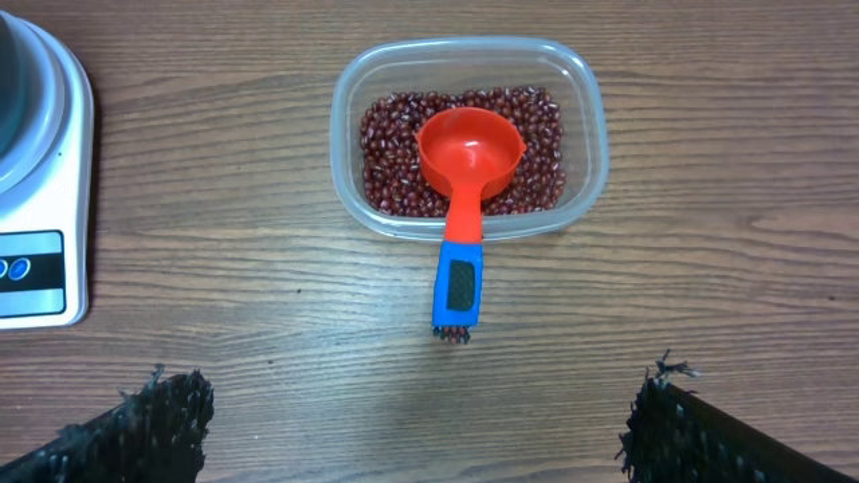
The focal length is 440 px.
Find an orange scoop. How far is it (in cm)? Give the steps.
Position in the image: (470, 140)
Edge pixels: (419, 151), (500, 191)
Size in pixels = √((500 - 419)² + (191 - 151)²) = 90 px
Actual size ≈ 5.7 cm
Distance = focal length × actual size / size in pixels = 440 × 5.7 / 90 = 27.9 cm
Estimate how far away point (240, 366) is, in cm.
29.5
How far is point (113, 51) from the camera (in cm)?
33.0
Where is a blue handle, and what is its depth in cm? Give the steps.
Position in the image: (458, 275)
Edge pixels: (455, 326), (460, 243)
Size in pixels = √((460 - 455)² + (326 - 243)²) = 83 px
Actual size ≈ 4.3 cm
Distance = focal length × actual size / size in pixels = 440 × 4.3 / 83 = 22.8 cm
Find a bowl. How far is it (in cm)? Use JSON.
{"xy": [454, 65], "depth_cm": 27.0}
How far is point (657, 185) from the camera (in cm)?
32.5
